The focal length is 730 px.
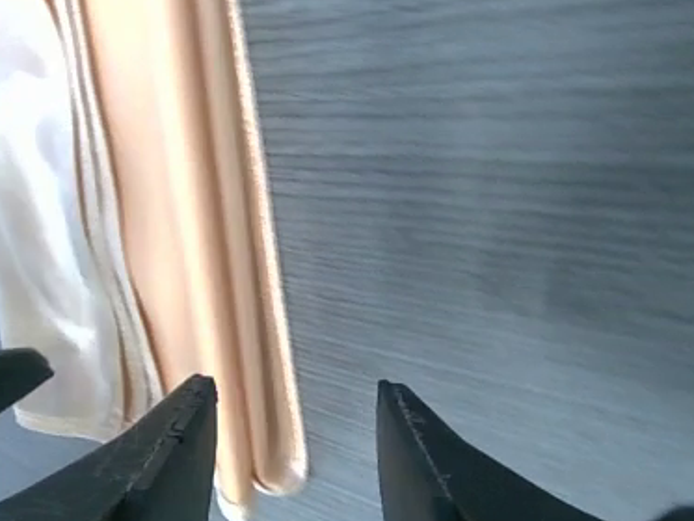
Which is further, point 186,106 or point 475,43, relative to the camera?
point 186,106

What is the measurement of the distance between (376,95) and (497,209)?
0.040 meters

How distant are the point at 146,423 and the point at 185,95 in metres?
0.115

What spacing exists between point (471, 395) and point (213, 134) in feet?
0.331

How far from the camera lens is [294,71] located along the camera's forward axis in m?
0.188

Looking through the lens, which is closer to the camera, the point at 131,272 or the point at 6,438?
the point at 131,272

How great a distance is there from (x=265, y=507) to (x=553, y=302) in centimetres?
13.8

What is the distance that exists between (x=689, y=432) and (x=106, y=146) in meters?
0.189

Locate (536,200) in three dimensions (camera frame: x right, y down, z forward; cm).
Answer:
(4.0, -1.3, 15.7)

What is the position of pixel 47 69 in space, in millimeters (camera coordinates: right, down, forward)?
(-102, -65, 246)

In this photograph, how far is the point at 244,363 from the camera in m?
0.216

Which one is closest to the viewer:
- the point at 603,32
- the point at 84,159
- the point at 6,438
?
the point at 603,32

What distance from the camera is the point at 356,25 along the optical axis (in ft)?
0.568

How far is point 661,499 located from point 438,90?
0.101m

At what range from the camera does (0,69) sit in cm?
25.2

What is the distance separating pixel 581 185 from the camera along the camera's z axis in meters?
0.150

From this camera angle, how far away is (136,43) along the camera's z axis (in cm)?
21.8

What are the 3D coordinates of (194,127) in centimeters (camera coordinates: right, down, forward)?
(-4.3, -3.7, 20.5)

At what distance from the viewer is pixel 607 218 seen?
149 millimetres

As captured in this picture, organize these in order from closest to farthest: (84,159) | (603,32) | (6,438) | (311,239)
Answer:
1. (603,32)
2. (311,239)
3. (84,159)
4. (6,438)

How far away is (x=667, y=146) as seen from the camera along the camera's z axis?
0.455 ft

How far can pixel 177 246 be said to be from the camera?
0.230 m
